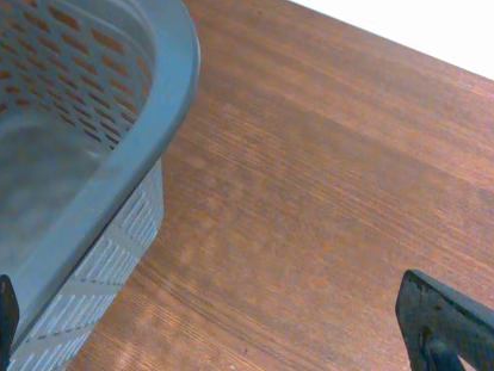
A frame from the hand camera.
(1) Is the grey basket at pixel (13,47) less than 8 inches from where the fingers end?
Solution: Nope
